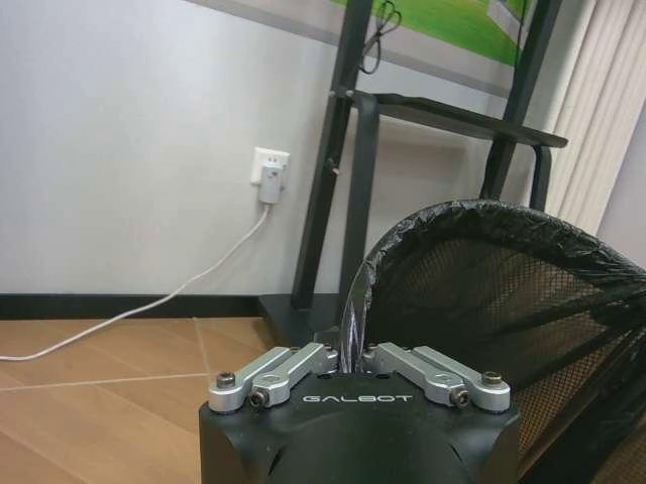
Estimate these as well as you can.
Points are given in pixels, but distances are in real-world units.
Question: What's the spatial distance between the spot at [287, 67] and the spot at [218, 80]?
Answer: Roughly 157 millimeters in a straight line.

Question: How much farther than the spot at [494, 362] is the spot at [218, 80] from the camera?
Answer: My estimate is 576 millimeters.

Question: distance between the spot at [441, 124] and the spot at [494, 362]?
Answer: My estimate is 739 millimeters.

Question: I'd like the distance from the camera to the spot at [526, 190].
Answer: 1116 millimeters.

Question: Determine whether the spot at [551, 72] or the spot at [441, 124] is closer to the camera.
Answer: The nearer one is the spot at [441, 124].

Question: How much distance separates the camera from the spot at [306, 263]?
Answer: Looks like 916 millimeters.

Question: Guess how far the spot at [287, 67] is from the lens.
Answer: I'd estimate 887 millimeters.

